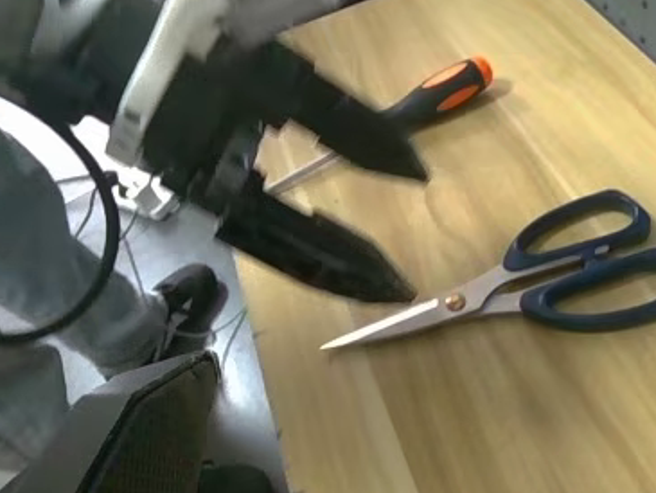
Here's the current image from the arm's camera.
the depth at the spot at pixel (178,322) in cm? Approx. 140.1 cm
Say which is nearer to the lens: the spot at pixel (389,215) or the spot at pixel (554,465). The spot at pixel (554,465)
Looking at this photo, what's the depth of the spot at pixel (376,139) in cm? Approx. 30.1 cm
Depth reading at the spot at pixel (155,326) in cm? Approx. 131.0 cm
